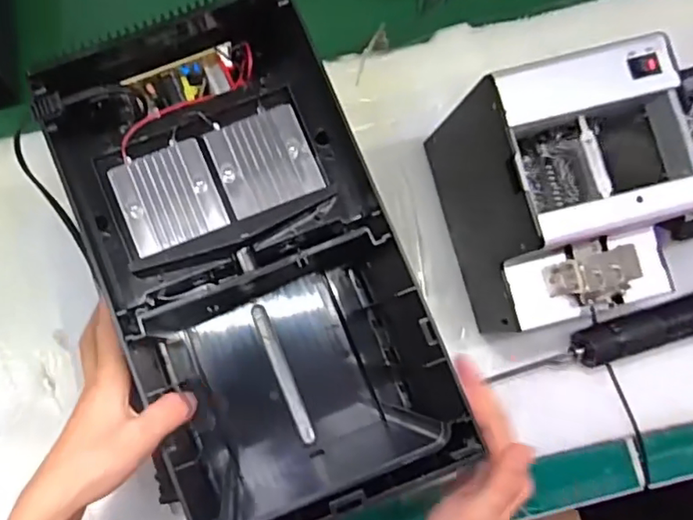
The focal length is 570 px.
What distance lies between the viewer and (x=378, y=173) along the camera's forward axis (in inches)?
21.19

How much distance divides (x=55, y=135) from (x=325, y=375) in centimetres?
28.9

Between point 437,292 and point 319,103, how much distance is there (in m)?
0.203

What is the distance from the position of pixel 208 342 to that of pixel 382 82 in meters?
0.293

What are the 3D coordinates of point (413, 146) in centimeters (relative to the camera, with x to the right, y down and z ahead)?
(5.7, -10.2, 54.0)

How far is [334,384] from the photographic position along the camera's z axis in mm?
494

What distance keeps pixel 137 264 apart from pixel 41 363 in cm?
17.4

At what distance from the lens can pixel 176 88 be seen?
41.5 centimetres

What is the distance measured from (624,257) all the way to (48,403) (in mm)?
466

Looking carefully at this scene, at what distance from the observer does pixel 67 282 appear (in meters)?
0.465

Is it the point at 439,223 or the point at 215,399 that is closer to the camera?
the point at 215,399

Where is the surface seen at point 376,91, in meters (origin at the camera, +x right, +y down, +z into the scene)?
(0.025, -0.157, 0.554)

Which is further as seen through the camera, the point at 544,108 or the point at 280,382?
the point at 280,382

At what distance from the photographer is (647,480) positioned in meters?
0.535

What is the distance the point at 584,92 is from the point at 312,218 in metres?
0.199

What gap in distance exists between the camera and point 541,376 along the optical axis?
54.2 centimetres

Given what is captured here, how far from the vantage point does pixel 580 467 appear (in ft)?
1.728

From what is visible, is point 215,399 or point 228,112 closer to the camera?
point 228,112

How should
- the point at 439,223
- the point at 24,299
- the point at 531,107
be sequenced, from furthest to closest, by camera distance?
the point at 439,223, the point at 24,299, the point at 531,107

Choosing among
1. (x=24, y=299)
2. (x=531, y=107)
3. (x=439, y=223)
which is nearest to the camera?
(x=531, y=107)

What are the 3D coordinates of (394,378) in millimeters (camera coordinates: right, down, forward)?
(38, 101, 489)

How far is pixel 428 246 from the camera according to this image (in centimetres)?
53.2

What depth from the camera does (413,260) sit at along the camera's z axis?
0.532 metres
